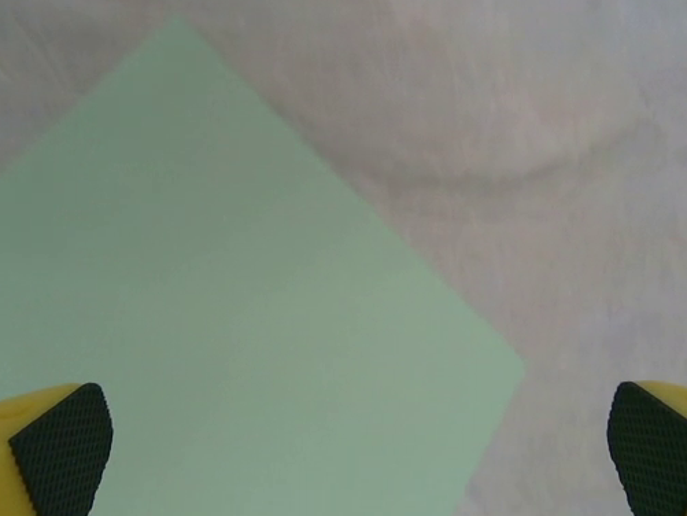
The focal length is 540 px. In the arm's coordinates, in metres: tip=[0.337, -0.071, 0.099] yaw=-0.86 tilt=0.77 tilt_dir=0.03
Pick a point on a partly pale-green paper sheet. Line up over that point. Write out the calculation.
Partly pale-green paper sheet: at (170, 253)
Spot straight below the gripper: (213, 351)
Gap right in the picture ≈ -0.014 m
Gap up in the picture ≈ 0.029 m
Picture right, in the arm's axes = (cos(yaw), sin(yaw)) = (cos(-0.86), sin(-0.86)) = (0.652, -0.758)
Picture up, in the arm's axes = (-sin(yaw), cos(yaw)) = (0.758, 0.652)
Move = gap right × picture right + gap up × picture up = -0.014 × (0.652, -0.758) + 0.029 × (0.758, 0.652) = (0.013, 0.030) m
New position = tip + move = (0.337, -0.071) + (0.013, 0.030) = (0.350, -0.041) m
Distance to move = √(0.013² + 0.030²) = 0.033 m
Lined up to begin with (within 0.02 m)? 0.033 ≥ 0.02, so no
